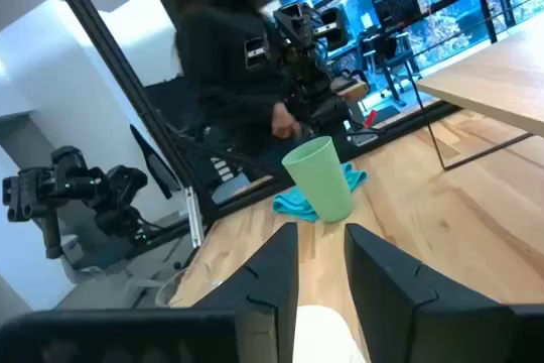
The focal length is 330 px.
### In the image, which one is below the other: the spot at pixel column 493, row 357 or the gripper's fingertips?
the spot at pixel column 493, row 357

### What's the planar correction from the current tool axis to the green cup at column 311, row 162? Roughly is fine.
right by 1 cm and down by 9 cm

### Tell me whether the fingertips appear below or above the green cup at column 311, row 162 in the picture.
below

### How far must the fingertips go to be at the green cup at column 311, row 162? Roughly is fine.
37 cm

